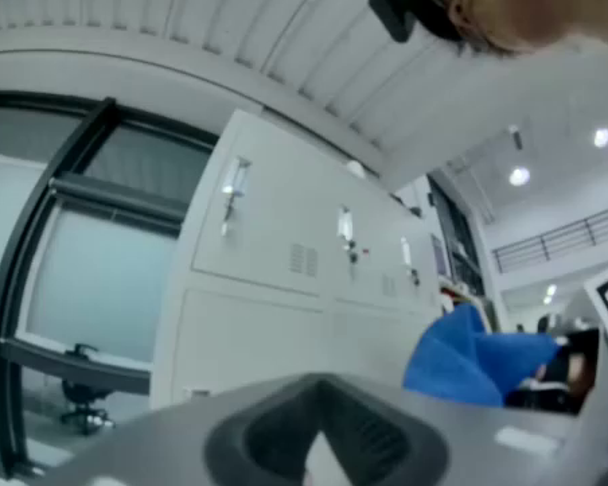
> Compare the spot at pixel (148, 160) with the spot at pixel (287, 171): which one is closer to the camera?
the spot at pixel (287, 171)
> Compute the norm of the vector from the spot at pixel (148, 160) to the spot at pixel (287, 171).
1.186 m
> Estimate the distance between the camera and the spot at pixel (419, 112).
1.334 m
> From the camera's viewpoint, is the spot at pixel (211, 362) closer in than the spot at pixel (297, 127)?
yes
